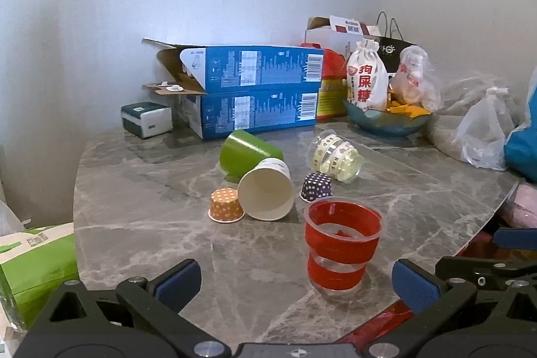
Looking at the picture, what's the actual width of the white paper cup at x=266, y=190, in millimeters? Best guess: 69 mm.
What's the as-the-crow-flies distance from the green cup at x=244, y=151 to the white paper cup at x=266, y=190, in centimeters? ~10.3 cm
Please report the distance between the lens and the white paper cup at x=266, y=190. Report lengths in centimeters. Around 36.1 cm.
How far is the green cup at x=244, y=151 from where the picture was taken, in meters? Estimated at 0.434 m.
